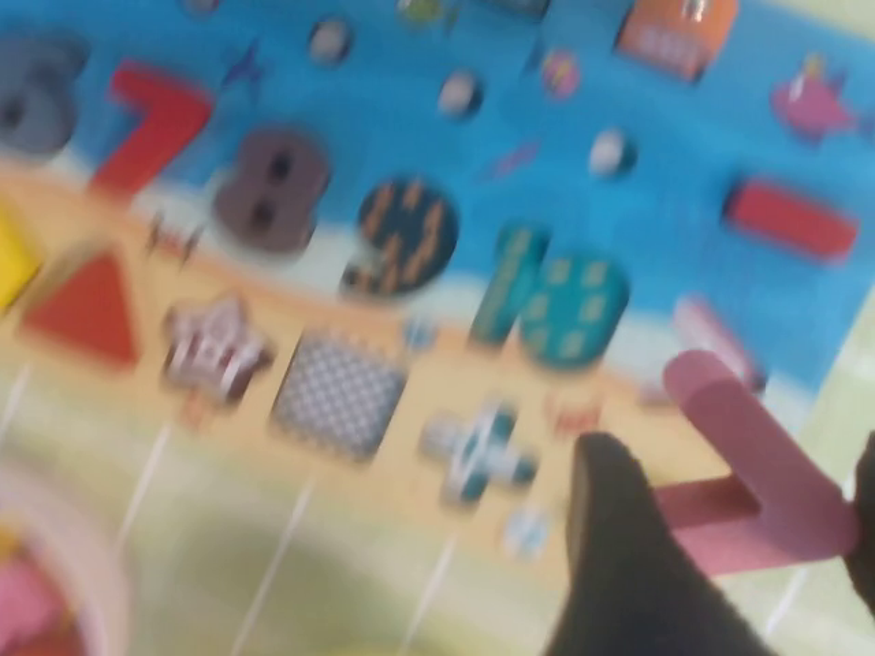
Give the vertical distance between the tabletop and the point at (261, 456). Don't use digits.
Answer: Zero centimetres.
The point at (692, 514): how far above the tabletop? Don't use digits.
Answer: Ten centimetres.
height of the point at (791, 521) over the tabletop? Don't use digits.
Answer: Ten centimetres.
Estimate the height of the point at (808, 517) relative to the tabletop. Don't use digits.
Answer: Ten centimetres.
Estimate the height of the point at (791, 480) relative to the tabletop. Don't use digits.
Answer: Ten centimetres.
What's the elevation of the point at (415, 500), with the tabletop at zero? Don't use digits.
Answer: Zero centimetres.
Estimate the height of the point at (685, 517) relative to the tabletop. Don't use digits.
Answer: Ten centimetres.
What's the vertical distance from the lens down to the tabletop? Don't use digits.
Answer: Twenty-four centimetres.
